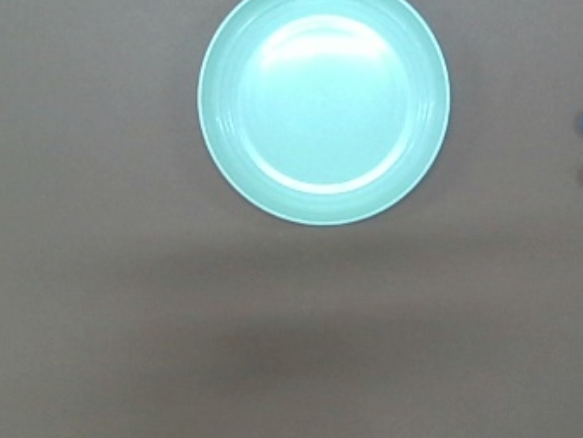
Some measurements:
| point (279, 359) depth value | 59 cm |
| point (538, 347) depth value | 58 cm |
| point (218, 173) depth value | 56 cm |
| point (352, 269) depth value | 57 cm |
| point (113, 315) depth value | 59 cm |
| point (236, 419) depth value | 60 cm |
